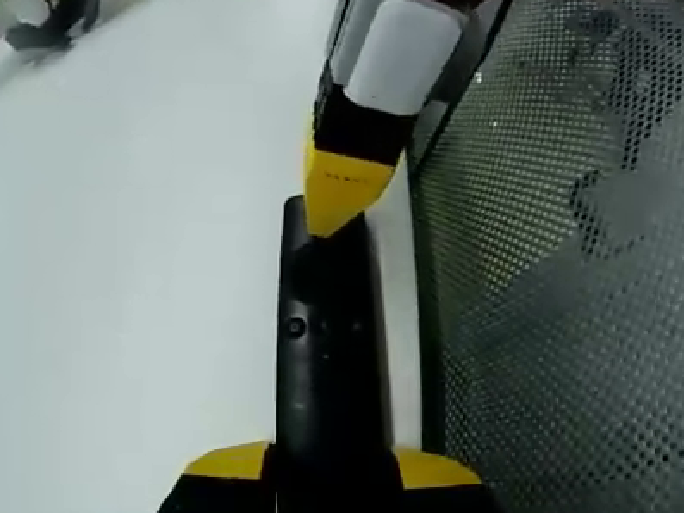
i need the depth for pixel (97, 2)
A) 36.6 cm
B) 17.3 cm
A
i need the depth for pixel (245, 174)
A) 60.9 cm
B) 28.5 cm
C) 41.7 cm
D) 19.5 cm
D
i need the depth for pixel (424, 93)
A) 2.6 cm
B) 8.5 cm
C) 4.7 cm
B
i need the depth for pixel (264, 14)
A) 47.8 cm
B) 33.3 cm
B
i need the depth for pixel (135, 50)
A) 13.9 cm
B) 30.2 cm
B
